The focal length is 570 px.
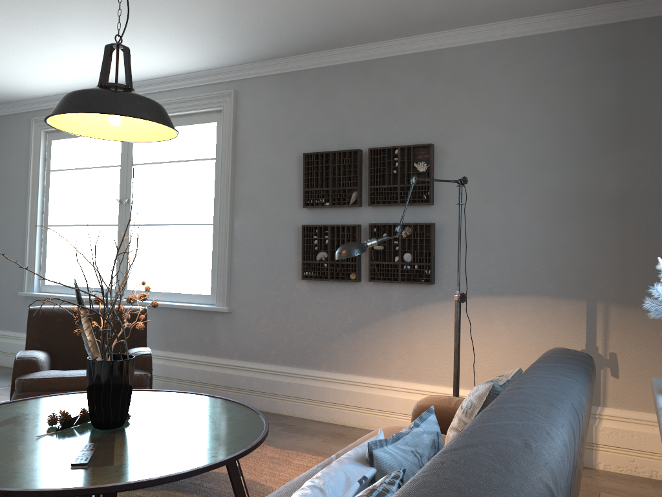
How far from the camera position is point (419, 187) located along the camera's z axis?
156 inches

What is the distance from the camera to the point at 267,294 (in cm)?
451

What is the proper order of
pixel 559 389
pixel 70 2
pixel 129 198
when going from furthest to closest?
pixel 129 198, pixel 70 2, pixel 559 389

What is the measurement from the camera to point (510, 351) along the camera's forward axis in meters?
3.65

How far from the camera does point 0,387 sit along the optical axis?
498 centimetres

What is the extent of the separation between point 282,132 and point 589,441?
3016 mm

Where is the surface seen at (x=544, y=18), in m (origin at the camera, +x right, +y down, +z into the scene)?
(1.33, -1.41, 3.58)

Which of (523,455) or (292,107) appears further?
(292,107)

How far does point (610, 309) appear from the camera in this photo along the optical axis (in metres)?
3.39

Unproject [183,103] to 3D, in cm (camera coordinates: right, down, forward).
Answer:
(-128, -123, 498)

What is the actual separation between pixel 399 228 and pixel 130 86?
1395 mm

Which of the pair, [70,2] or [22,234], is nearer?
[70,2]

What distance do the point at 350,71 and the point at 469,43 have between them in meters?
0.89

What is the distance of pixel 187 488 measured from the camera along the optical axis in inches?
111

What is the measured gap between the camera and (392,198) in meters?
4.01

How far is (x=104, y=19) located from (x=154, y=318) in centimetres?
247

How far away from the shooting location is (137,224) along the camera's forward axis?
524cm

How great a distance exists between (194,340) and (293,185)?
5.17 feet

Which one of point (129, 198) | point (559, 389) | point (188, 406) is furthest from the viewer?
point (129, 198)

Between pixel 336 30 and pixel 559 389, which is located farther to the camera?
pixel 336 30

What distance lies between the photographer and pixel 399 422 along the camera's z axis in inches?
154

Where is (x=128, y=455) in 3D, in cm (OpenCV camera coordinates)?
(-68, 71, 193)

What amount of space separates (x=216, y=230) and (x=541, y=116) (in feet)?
8.78
